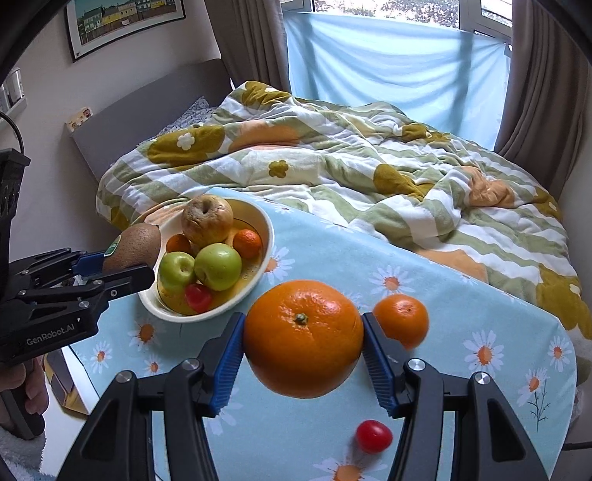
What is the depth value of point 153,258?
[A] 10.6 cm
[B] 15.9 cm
B
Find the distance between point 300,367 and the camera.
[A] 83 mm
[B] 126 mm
A
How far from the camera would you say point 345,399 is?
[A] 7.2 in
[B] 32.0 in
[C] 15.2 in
A
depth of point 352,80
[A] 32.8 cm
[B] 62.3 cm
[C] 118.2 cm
C
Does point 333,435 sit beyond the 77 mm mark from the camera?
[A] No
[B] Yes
B
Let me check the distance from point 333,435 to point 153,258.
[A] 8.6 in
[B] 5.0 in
A
